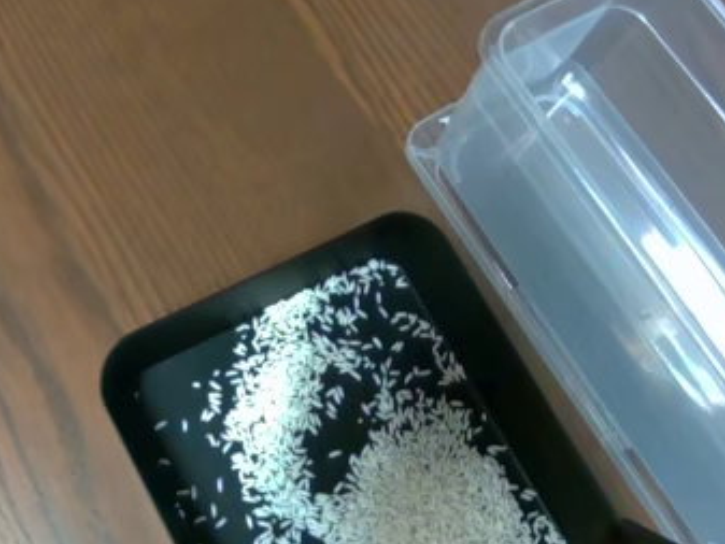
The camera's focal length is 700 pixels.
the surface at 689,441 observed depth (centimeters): 35.2
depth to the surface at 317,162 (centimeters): 40.2
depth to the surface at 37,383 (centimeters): 31.6
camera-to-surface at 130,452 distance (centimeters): 31.3
